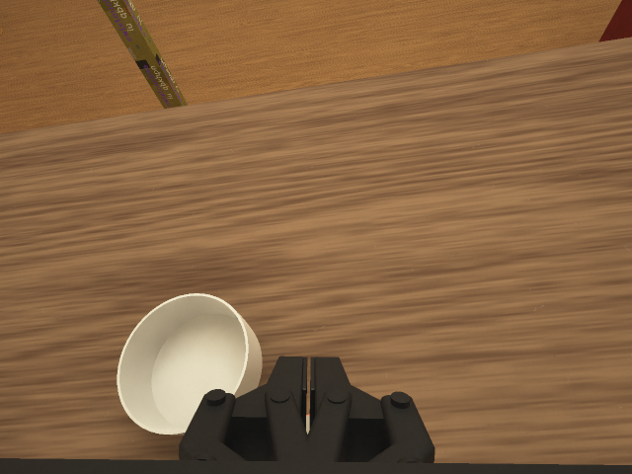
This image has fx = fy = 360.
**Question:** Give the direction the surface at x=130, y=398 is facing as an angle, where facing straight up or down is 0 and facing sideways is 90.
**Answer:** about 90 deg

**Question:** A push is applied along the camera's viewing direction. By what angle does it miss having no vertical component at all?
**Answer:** about 59 deg

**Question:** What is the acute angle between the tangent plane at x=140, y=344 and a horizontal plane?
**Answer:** about 89 deg

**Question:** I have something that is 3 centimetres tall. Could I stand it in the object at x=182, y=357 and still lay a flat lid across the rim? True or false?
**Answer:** true

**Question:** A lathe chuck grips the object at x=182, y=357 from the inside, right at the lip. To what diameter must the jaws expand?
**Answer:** about 11 centimetres

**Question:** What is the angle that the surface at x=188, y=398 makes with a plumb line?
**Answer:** about 90 deg

